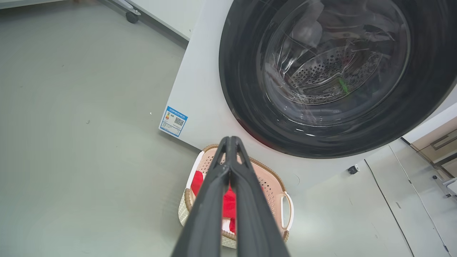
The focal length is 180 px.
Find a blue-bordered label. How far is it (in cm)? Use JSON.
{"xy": [173, 120], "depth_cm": 57.1}
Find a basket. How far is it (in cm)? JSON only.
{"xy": [270, 181], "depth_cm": 56.0}
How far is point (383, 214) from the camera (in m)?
1.171
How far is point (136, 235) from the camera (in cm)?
42.1
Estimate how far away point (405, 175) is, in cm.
191.8
